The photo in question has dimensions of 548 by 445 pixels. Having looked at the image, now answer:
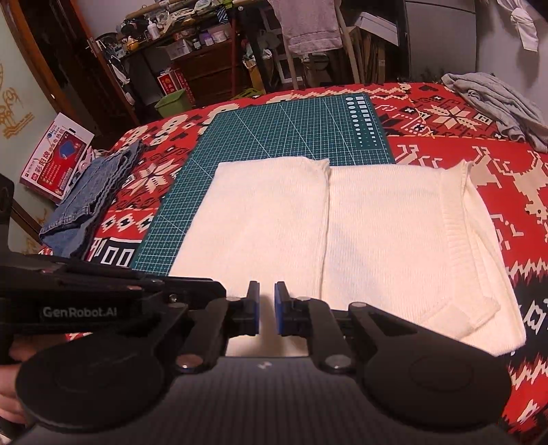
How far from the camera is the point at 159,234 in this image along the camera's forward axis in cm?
28.7

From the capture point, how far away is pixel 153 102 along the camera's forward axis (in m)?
2.15

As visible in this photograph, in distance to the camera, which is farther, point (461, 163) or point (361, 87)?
point (361, 87)

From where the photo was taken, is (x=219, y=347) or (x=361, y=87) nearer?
(x=219, y=347)

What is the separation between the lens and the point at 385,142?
284mm

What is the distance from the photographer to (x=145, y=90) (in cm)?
204.5

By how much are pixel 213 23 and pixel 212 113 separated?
1401 mm

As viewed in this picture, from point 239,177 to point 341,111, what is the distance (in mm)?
221

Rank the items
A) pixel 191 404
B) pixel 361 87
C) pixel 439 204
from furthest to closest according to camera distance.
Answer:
pixel 361 87, pixel 439 204, pixel 191 404

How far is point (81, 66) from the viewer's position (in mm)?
1674

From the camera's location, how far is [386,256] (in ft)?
0.58

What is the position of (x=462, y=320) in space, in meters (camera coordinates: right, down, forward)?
(0.136, 0.065, 0.125)

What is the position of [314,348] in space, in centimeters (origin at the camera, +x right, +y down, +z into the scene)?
(1.4, 3.3, 6.2)

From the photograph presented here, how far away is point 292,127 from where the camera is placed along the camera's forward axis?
36.4 centimetres

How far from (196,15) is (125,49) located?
732mm

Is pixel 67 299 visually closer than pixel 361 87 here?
Yes

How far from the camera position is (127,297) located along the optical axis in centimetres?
9.7

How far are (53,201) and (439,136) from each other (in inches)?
71.18

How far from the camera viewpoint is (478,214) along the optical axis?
0.17 metres

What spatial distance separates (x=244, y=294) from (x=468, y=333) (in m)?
0.17

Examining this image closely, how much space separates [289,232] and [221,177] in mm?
109

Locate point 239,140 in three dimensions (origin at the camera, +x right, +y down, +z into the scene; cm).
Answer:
(-3.7, -13.1, 37.8)

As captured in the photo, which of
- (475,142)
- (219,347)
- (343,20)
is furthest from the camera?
(343,20)
